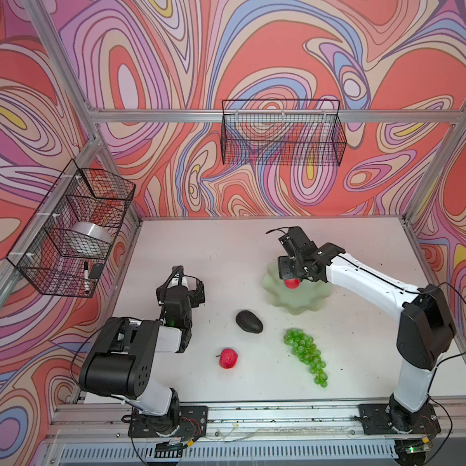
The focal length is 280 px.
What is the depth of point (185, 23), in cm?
76.1
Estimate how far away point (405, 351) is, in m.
0.517
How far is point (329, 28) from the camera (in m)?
0.778
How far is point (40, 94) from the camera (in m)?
0.731
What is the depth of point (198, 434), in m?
0.724
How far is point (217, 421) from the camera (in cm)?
76.3
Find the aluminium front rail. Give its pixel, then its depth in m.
(68, 420), 0.757 m
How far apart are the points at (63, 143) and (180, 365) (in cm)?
73.5
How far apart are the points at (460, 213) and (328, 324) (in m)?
0.580
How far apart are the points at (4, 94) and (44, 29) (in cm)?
23.4
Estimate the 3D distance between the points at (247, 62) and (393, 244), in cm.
85.2
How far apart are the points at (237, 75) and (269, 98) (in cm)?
12.0
